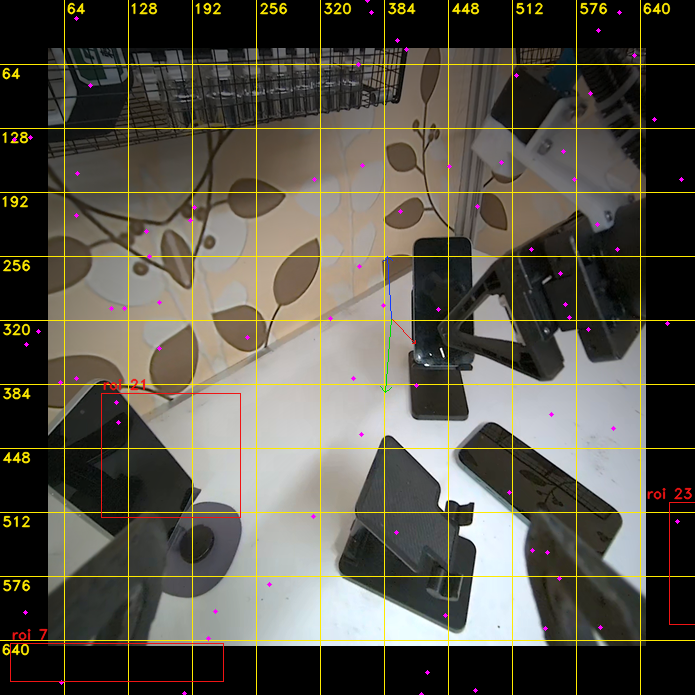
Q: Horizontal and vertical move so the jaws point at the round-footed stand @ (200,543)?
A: Shift it 5.6 inches to the left and 9.9 inches down.
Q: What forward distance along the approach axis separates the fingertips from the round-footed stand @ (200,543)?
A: That'd be 6.8 inches.
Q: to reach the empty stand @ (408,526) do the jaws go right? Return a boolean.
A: true
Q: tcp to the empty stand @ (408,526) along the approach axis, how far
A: Something like 4.6 inches.
